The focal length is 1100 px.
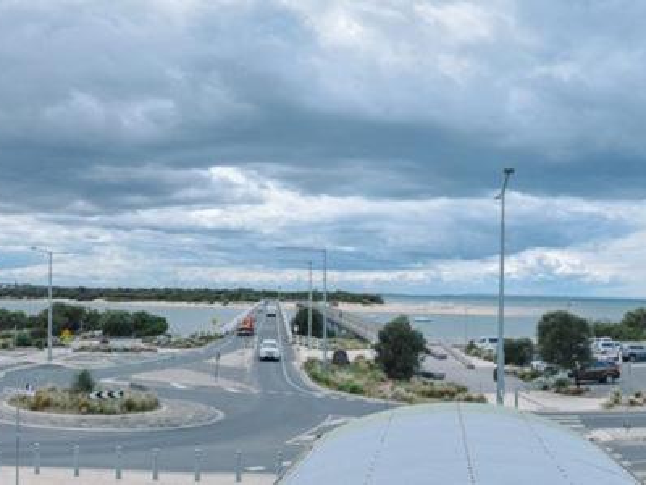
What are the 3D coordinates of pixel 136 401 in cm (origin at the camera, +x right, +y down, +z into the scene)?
(-608, 527, 3755)

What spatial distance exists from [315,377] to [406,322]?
19.0 feet

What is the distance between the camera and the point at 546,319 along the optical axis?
50.2 meters

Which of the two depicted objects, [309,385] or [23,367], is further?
[23,367]

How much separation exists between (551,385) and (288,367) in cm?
1828

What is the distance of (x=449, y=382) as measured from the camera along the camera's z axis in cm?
5098

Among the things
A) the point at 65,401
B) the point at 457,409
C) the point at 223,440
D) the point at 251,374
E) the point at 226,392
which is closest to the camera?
the point at 457,409

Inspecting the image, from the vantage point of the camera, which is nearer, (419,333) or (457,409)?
(457,409)

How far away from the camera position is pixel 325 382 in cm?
4994

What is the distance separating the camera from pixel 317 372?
54273mm

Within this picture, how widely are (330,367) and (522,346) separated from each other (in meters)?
11.5

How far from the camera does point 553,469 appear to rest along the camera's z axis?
21.5ft

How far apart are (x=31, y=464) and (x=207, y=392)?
20129mm

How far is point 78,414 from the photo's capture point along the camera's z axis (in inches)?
1426

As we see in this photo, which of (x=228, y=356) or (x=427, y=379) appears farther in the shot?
(x=228, y=356)

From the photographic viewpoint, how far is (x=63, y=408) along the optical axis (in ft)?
122

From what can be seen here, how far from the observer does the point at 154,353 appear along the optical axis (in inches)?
3042

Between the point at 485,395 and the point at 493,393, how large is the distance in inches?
179

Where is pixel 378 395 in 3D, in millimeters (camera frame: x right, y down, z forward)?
(2315, 6256, 45209)

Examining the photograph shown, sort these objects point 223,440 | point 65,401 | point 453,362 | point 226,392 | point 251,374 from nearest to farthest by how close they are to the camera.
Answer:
point 223,440 < point 65,401 < point 226,392 < point 251,374 < point 453,362

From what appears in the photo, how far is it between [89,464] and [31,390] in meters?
10.6

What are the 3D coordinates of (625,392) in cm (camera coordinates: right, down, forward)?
(1317, 653, 4681)

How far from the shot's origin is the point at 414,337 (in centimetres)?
5350
